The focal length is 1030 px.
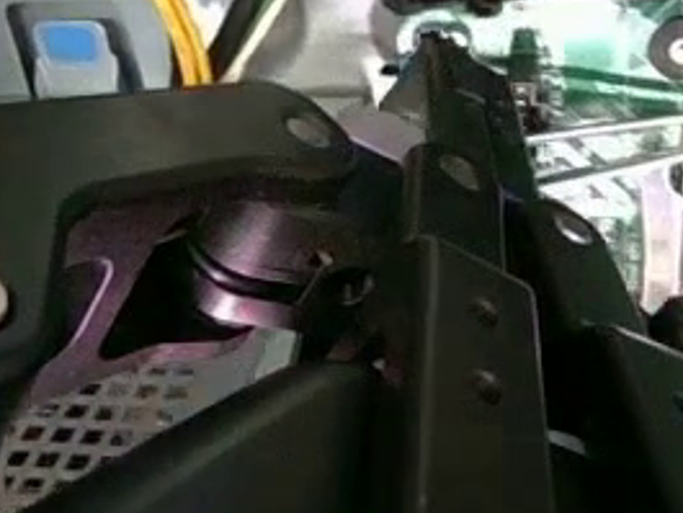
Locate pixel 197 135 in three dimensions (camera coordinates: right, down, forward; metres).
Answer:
(-0.015, -0.012, 0.105)

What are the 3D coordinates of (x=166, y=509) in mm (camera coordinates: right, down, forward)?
(-12, 17, 70)

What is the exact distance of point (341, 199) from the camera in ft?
0.389

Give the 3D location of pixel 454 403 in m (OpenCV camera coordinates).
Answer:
(0.009, 0.011, 0.081)

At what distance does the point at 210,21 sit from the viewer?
19.7 cm

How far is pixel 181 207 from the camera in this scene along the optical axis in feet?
0.334

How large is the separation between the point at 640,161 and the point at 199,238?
0.317 feet

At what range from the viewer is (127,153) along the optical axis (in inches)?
3.81

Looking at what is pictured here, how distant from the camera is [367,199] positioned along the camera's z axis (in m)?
0.121

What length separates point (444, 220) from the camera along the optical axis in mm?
112

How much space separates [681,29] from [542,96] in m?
0.027

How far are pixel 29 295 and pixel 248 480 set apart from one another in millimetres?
21

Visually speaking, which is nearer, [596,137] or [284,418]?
[284,418]

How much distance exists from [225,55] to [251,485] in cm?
11.5

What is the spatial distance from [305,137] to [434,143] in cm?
2.0

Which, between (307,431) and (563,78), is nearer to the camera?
(307,431)

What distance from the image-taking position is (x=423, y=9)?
6.41 inches

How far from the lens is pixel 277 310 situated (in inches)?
4.57

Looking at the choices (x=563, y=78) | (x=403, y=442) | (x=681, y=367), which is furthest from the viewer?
(x=563, y=78)

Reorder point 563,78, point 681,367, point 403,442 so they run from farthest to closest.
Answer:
1. point 563,78
2. point 681,367
3. point 403,442

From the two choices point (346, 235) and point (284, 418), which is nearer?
point (284, 418)

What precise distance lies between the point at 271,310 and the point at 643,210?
96 millimetres

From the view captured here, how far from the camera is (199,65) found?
0.165m
